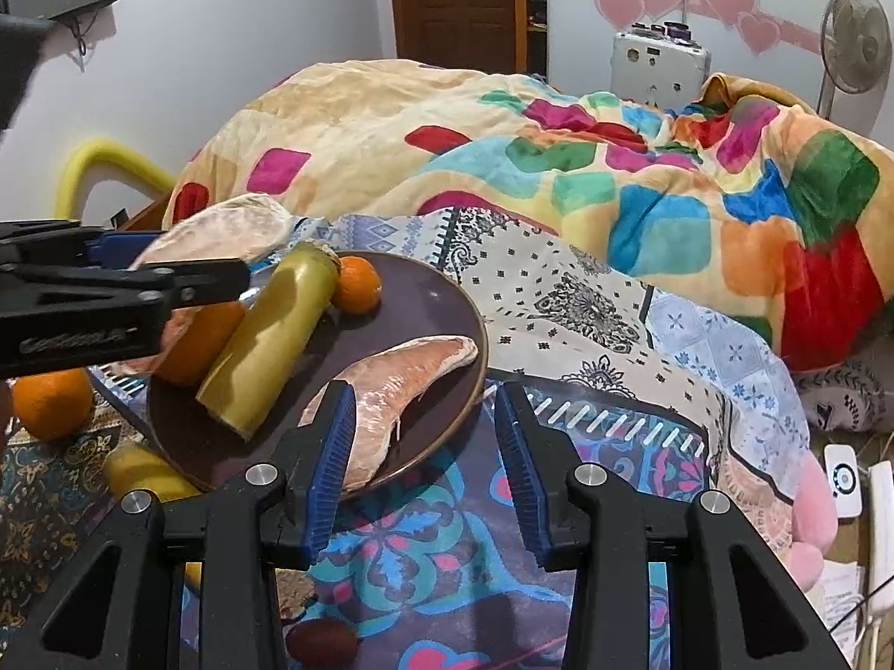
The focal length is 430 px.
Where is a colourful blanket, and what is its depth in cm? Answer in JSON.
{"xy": [766, 187], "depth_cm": 42.8}
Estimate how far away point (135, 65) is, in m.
1.016
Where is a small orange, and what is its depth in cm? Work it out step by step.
Position in the image: (358, 280)
Edge pixels: (352, 314), (364, 258)
Size in pixels = √((364 - 352)² + (314 - 258)²) = 57 px
Actual size ≈ 3.5 cm
Distance from the camera = focal length × actual size / size in pixels = 430 × 3.5 / 57 = 26.4 cm
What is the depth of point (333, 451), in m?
0.088
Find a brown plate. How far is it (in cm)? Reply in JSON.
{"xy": [420, 302], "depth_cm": 26.0}
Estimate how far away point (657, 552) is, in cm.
6.1
